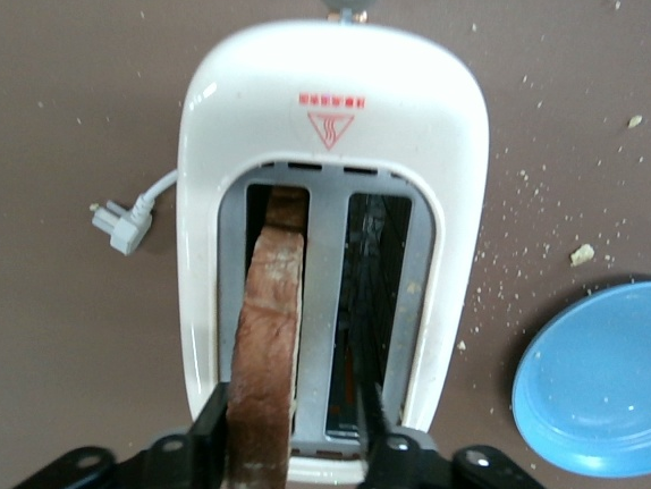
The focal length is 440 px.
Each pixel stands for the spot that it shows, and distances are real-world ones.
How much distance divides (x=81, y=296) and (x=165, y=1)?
0.246m

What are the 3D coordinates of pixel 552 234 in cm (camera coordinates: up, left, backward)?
(0.8, -17.9, -34.3)

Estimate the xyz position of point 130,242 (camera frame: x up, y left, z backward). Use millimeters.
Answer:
(2, 147, -332)

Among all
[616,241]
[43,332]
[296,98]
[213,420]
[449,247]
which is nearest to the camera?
[213,420]

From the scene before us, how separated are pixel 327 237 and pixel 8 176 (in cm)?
29.6

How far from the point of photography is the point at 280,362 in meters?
0.124

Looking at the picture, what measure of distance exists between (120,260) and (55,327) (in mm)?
97

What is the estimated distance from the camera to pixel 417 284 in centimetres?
18.6

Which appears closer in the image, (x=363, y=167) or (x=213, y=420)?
(x=213, y=420)

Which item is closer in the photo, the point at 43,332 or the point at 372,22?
the point at 372,22

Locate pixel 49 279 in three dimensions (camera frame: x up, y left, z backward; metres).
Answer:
(-0.030, 0.234, -0.370)

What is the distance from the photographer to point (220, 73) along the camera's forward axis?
0.156 meters

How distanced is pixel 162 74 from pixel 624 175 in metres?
0.346

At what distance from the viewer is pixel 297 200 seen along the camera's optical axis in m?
0.183

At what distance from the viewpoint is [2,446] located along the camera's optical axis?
43.9 cm

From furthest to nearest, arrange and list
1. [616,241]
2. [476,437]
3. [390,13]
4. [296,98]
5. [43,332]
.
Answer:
[476,437]
[43,332]
[616,241]
[390,13]
[296,98]

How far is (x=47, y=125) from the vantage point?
32.3 centimetres

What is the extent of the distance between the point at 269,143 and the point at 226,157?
17mm

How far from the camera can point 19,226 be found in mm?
353

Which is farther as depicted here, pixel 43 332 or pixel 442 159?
pixel 43 332

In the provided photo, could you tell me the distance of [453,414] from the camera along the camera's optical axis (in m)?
0.409

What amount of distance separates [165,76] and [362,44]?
0.673 feet

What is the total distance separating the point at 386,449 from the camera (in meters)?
0.114
